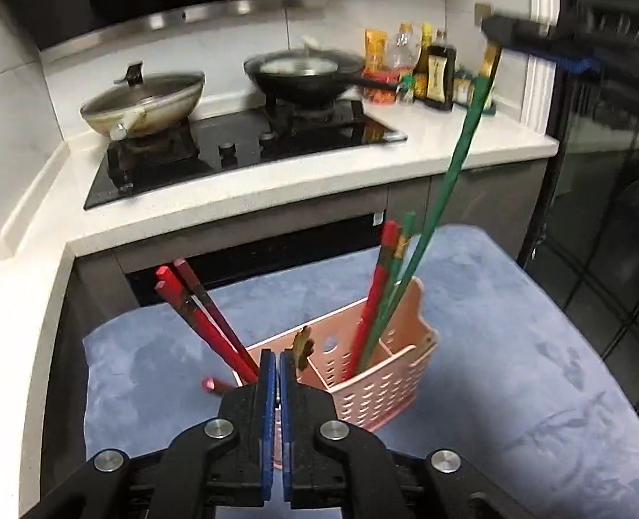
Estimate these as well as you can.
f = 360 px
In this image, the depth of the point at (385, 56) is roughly 1.127 m.
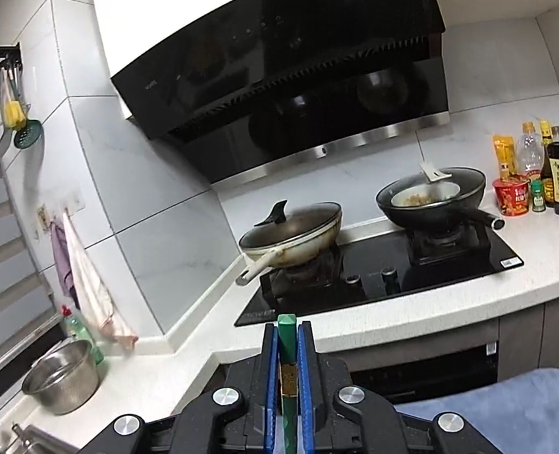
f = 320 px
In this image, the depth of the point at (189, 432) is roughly 0.059 m.
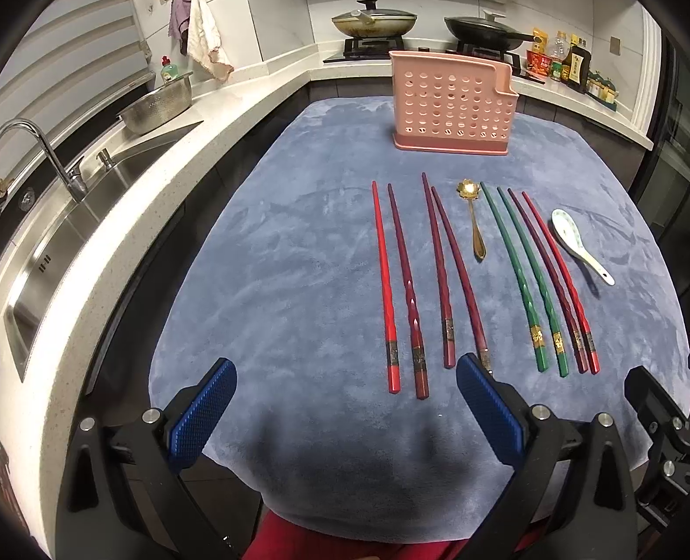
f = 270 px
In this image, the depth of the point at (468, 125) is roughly 0.307 m.
